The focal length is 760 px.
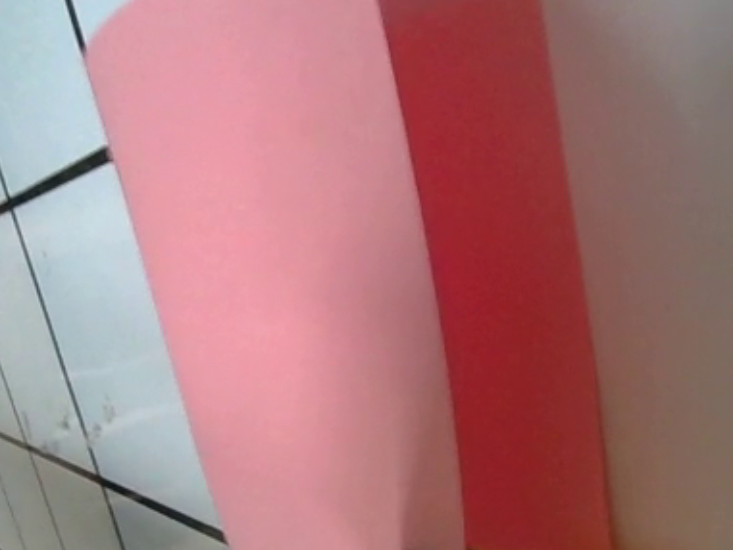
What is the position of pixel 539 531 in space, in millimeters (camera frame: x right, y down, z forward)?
(23, 34, 97)

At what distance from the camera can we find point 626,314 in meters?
0.083

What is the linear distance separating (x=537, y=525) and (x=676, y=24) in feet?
0.206

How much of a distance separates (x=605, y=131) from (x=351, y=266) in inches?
1.58

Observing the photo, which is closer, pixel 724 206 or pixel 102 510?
pixel 724 206

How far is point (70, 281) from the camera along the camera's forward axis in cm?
23.5

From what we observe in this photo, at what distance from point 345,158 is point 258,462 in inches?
2.92

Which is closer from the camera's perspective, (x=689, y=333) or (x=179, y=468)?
(x=689, y=333)

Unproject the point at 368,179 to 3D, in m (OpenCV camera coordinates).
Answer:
(0.000, -0.012, 0.098)

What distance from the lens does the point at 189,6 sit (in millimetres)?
123

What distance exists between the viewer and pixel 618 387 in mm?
87

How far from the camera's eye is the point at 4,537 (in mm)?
487

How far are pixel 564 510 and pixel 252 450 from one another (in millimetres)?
74

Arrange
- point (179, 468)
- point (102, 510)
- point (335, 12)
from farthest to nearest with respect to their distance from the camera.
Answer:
point (102, 510) → point (179, 468) → point (335, 12)

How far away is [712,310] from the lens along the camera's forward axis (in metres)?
0.075

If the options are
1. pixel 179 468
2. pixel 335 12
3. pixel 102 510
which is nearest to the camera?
pixel 335 12

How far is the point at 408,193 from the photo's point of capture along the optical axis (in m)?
0.092

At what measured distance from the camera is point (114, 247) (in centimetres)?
19.9

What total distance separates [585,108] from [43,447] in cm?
30.7

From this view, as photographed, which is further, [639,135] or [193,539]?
[193,539]

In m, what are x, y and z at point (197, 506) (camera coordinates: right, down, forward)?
(-0.045, 0.062, 0.204)

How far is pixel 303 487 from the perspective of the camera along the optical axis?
135 millimetres

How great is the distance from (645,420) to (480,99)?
42 millimetres
